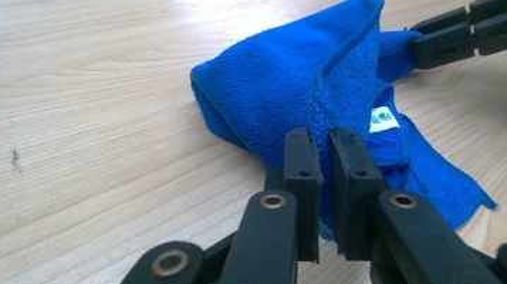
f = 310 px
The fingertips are 5.7 cm off the work surface.
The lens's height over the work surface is 14.6 cm.
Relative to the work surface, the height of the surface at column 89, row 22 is 0.0 cm.
